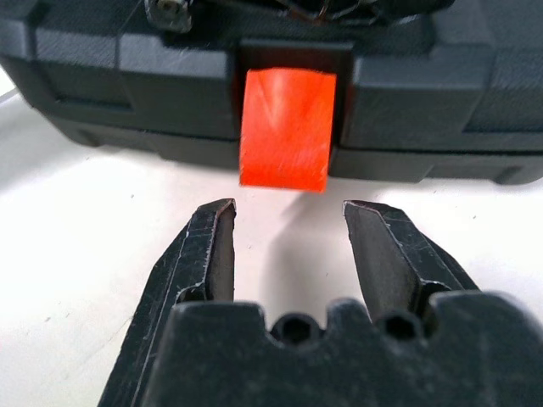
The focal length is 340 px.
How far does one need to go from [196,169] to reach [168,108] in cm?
4.6

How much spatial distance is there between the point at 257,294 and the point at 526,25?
0.400ft

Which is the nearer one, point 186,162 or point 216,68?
point 216,68

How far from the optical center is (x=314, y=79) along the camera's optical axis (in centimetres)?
10.2

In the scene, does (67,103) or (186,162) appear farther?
(186,162)

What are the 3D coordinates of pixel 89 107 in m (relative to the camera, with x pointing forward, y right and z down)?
(0.123, -0.065, -0.035)

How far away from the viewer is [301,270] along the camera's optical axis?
130 millimetres

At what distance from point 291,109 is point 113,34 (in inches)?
2.43

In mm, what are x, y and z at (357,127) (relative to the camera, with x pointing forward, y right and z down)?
(108, 29, -24)

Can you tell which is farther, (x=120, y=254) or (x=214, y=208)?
(x=120, y=254)

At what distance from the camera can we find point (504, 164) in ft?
0.398

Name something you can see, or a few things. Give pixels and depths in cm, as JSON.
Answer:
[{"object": "orange latch", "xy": [288, 126], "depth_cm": 10.2}]

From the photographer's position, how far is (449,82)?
0.094 metres

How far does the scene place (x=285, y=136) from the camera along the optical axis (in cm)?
10.2

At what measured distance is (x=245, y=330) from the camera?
0.056 meters

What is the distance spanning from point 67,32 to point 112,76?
2.0cm

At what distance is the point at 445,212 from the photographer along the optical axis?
0.142 m

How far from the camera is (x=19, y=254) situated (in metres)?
0.141
